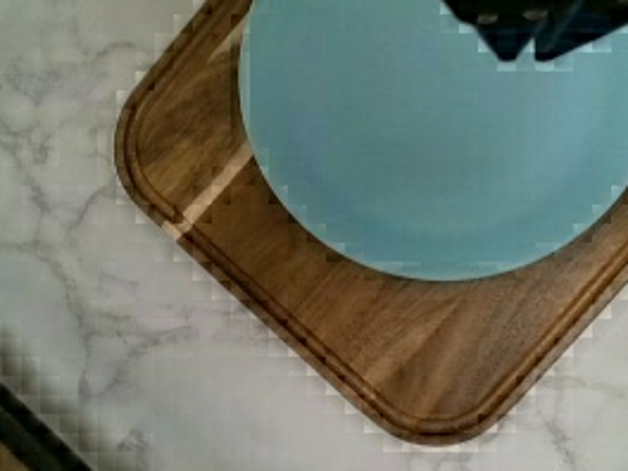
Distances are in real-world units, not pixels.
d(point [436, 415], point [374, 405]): 40 millimeters
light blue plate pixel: [438, 136]
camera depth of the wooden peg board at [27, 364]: wooden peg board not found
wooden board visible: yes
